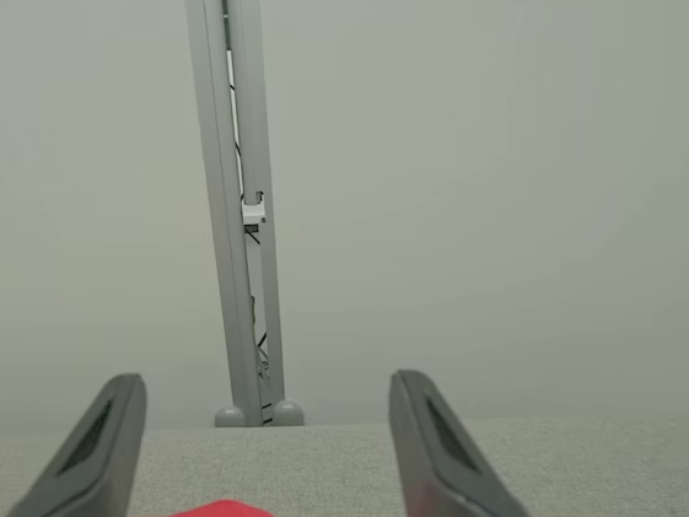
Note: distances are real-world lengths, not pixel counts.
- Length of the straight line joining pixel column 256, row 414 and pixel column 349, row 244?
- 244 millimeters
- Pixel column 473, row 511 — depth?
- 74 millimeters
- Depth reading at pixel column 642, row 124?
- 676 millimeters
